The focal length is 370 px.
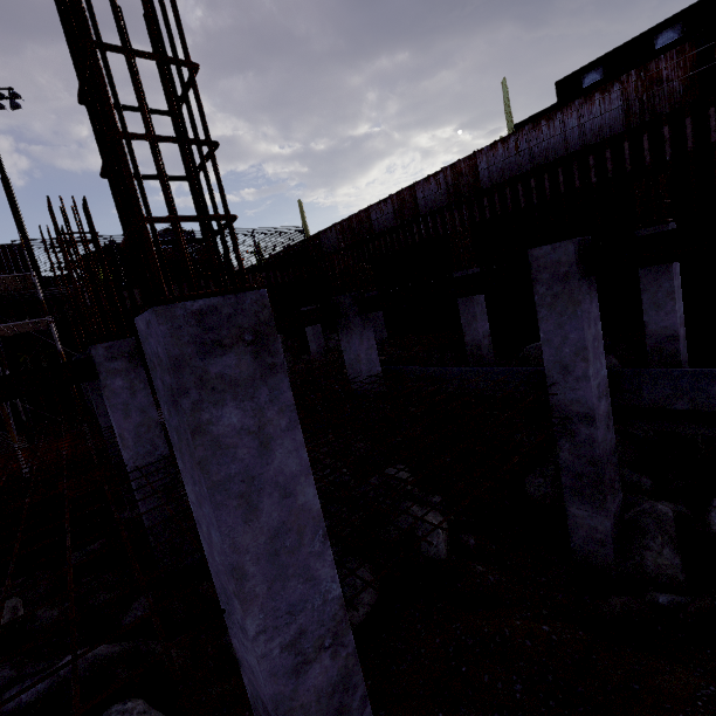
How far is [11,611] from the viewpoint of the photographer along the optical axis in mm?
5766

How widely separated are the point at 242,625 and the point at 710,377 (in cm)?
724

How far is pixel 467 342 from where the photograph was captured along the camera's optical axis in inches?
493

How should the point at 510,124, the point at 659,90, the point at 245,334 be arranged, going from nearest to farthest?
the point at 245,334, the point at 659,90, the point at 510,124

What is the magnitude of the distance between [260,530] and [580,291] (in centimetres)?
488

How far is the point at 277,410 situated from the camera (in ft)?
7.30

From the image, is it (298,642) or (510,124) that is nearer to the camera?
(298,642)

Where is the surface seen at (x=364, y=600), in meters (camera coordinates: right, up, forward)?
(0.08, -3.35, 5.20)

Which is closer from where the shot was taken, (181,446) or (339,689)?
(181,446)

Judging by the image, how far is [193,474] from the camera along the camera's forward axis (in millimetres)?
2136

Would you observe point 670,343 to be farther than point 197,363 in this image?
Yes

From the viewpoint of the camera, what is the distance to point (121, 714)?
12.1 feet

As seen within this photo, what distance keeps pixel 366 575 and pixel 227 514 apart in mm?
4346

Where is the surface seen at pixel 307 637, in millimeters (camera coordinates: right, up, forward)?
(-316, -1716, 2328)

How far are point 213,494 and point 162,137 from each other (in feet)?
6.07

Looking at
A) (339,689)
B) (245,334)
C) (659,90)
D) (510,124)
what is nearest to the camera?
(245,334)

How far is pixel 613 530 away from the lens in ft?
18.2

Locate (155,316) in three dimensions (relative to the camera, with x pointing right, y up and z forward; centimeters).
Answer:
(-100, 20, 185)

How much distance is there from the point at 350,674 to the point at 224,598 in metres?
0.99

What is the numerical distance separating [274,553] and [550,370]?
15.7 ft

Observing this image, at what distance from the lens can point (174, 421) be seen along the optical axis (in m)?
2.16

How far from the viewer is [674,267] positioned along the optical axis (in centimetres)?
806

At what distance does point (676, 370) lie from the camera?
6210 mm
